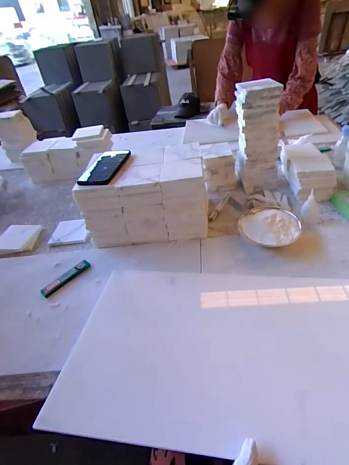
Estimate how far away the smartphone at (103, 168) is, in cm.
70.5
